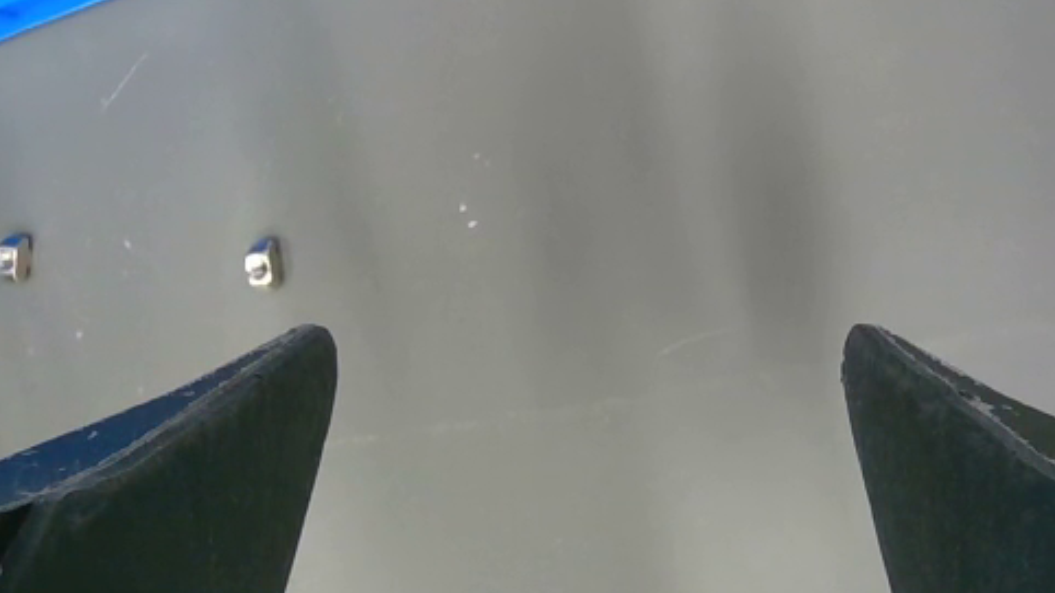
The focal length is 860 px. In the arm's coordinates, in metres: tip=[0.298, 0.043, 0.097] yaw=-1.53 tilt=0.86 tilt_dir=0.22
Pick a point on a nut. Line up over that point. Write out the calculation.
Nut: at (12, 263)
Where the gripper would land: (653, 294)
Gap right in the image ≈ -0.201 m
Gap up in the image ≈ 0.003 m
Image right, in the arm's axes = (cos(yaw), sin(yaw)) = (cos(-1.53), sin(-1.53)) = (0.041, -0.999)
Image up, in the arm's axes = (-sin(yaw), cos(yaw)) = (0.999, 0.041)
Move = gap right × image right + gap up × image up = -0.201 × (0.041, -0.999) + 0.003 × (0.999, 0.041) = (-0.005, 0.201) m
Target = tip + move = (0.298, 0.043) + (-0.005, 0.201) = (0.293, 0.244) m
Distance to move = √((-0.005)² + 0.201²) = 0.201 m
Lined up before moving (within 0.02 m)? 0.201 ≥ 0.02, so no
